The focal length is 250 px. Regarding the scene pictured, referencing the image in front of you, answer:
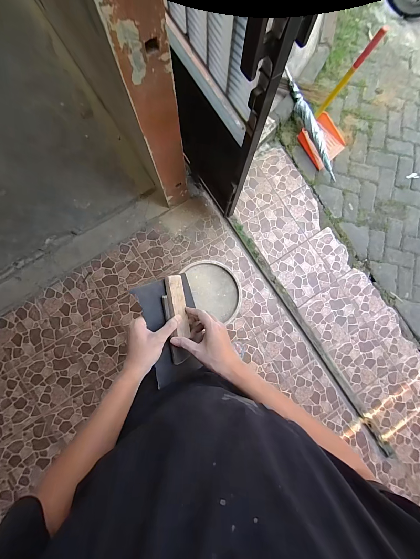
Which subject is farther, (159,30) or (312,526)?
(159,30)

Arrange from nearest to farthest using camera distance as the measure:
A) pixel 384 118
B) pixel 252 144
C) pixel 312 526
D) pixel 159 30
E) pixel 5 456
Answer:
1. pixel 312 526
2. pixel 159 30
3. pixel 252 144
4. pixel 5 456
5. pixel 384 118

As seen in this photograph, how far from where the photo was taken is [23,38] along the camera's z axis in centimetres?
144.6

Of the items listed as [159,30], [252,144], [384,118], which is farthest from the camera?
[384,118]

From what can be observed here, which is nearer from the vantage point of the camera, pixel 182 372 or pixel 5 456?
pixel 182 372

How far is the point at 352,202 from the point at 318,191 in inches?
9.30

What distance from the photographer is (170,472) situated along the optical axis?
235mm

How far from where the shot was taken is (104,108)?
1.409 m

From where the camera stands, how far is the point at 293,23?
42.4 cm

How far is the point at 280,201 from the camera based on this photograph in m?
1.550

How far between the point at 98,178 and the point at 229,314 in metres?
1.094

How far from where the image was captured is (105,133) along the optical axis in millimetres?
1459

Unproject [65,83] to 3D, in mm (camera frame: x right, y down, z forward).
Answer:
(-863, -1175, 1499)

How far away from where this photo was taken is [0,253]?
136.0 centimetres

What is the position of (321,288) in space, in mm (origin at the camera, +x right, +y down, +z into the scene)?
(667, 57, 1502)

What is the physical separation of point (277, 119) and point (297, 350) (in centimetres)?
138.9

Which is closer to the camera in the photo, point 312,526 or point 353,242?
point 312,526

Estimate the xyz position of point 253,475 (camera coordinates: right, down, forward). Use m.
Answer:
(0.041, 0.182, 0.232)

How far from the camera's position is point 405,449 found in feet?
4.705

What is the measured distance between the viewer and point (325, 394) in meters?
1.429

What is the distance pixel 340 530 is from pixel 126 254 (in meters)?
1.421

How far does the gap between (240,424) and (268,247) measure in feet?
4.251

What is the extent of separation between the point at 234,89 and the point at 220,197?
84.2 cm
